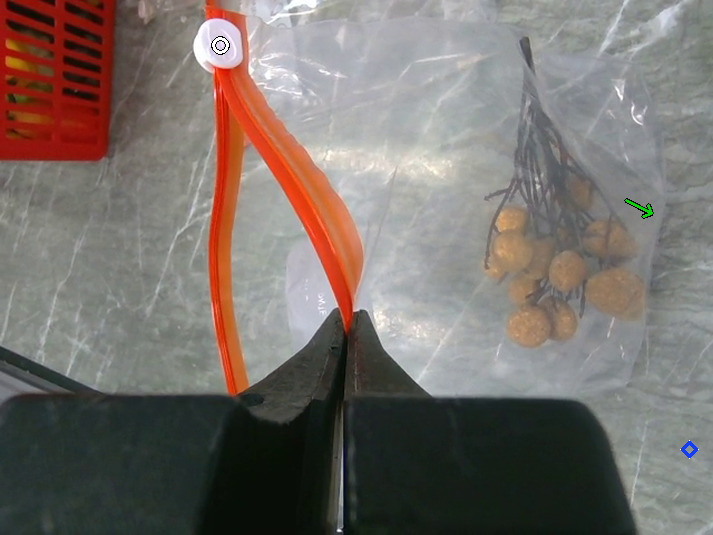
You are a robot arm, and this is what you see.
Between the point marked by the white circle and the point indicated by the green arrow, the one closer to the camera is the point marked by the white circle.
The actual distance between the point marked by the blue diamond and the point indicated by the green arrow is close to 16.5cm.
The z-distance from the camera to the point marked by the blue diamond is 29.9cm.
